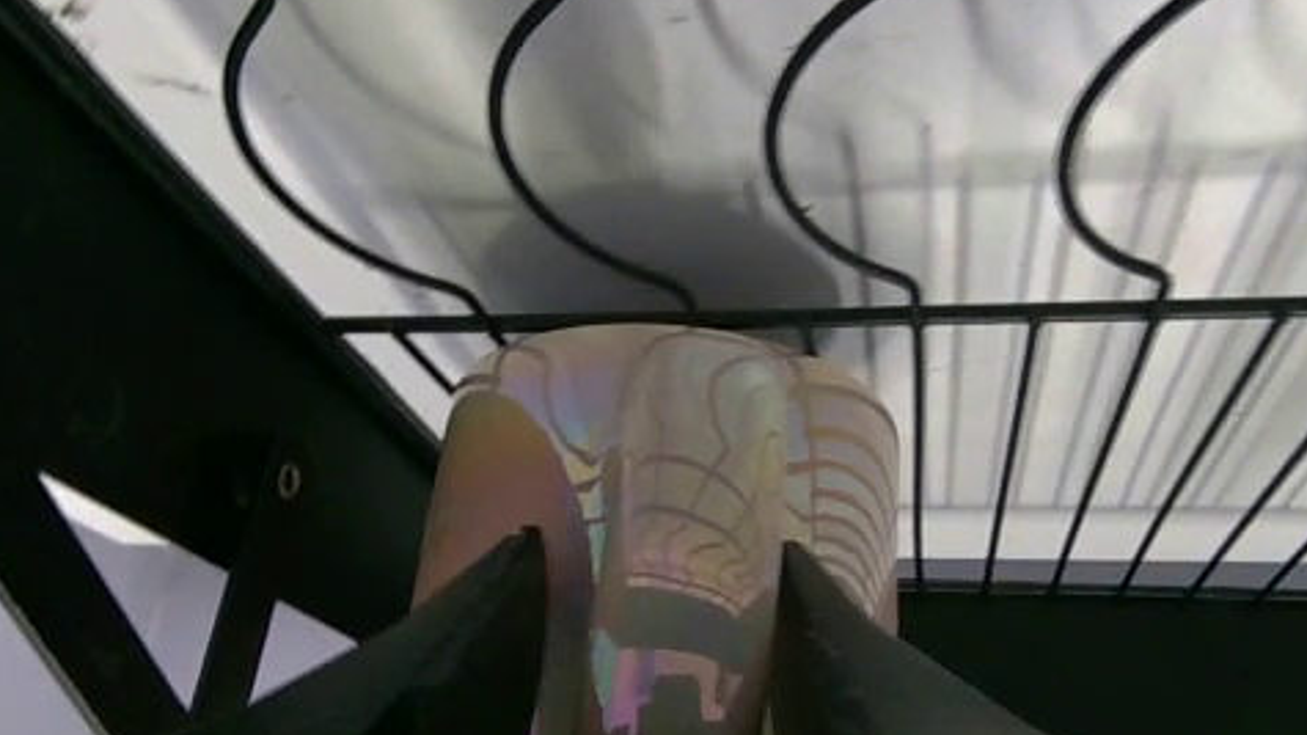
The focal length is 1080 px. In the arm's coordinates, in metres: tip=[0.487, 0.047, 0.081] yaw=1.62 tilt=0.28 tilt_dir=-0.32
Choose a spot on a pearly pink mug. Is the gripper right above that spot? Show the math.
Pearly pink mug: pixel (700, 477)
Going straight down, the gripper lands at: (707, 163)
Error right in the picture ≈ 0.006 m
Error up in the picture ≈ 0.022 m (measured parallel to the ground, though from here the point appears below the landing spot)
Picture right, in the arm's axes = (cos(yaw), sin(yaw)) = (cos(1.62), sin(1.62)) = (-0.049, 0.999)
Picture up, in the arm's axes = (-sin(yaw), cos(yaw)) = (-0.999, -0.049)
Move = error right × picture right + error up × picture up = 0.006 × (-0.049, 0.999) + 0.022 × (-0.999, -0.049) = (-0.022, 0.005) m
Target = tip + move = (0.487, 0.047) + (-0.022, 0.005) = (0.465, 0.052) m
Distance to move = √((-0.022)² + 0.005²) = 0.023 m
Lined up (within 0.02 m)? 0.023 ≥ 0.02, so no
